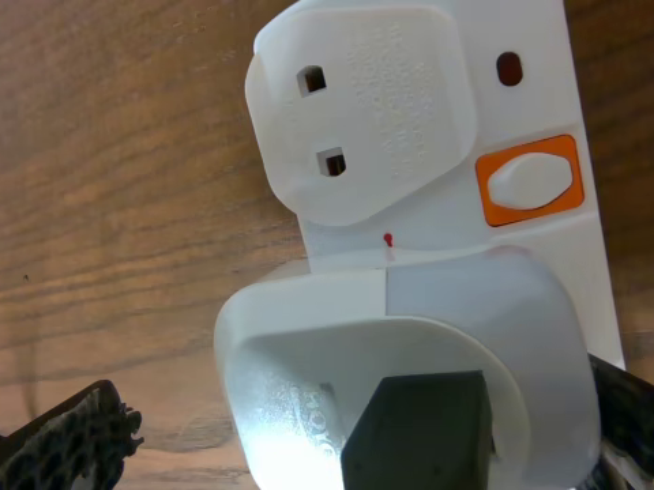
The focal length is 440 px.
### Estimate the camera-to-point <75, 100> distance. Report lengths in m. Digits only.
0.151

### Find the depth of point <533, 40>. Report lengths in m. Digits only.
0.089

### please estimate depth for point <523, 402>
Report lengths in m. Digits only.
0.069

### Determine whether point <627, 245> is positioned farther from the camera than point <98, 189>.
No

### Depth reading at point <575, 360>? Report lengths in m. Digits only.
0.070

